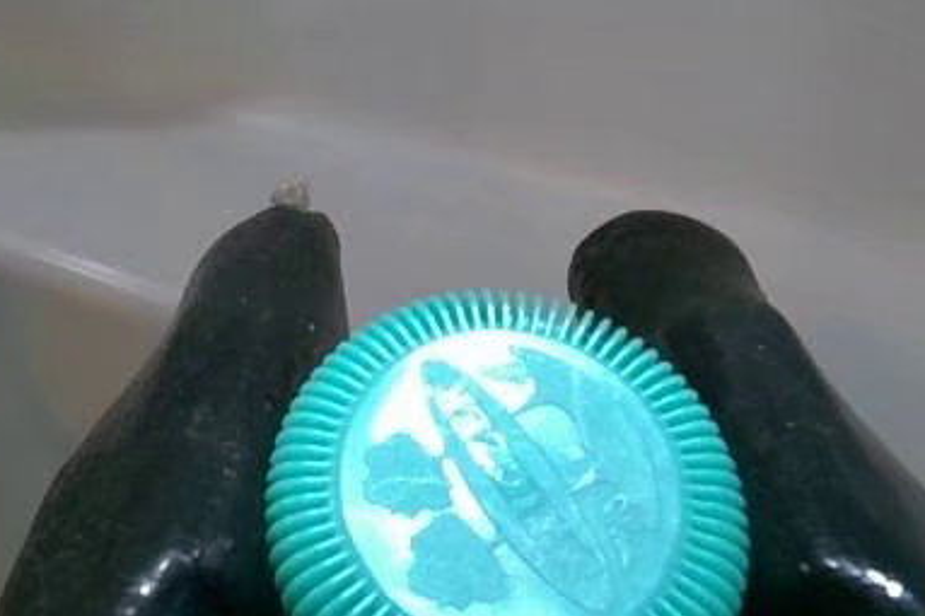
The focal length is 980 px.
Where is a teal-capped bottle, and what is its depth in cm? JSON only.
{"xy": [508, 530], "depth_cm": 6.0}
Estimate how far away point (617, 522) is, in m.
0.06
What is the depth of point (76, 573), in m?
0.06
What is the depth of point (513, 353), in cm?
6.7
